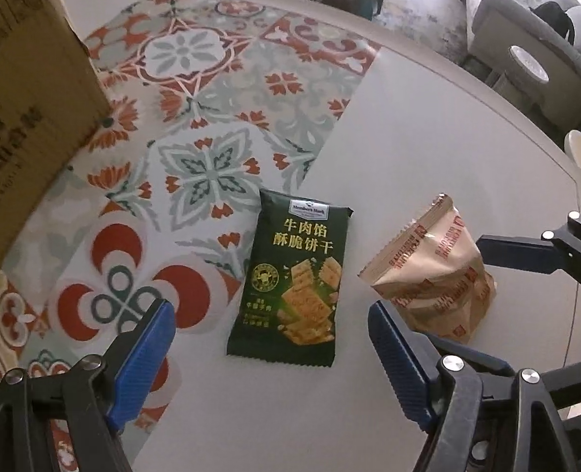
- real distance point (270, 211) to point (300, 109): 85 mm
- estimated depth of point (166, 460): 116 mm
- farther target (point (300, 109), point (405, 15)): point (405, 15)
- nearest pick (point (480, 370), point (93, 35)): point (480, 370)
- sensor-to-point (146, 162) distance: 169 mm
- depth at point (270, 211): 153 mm
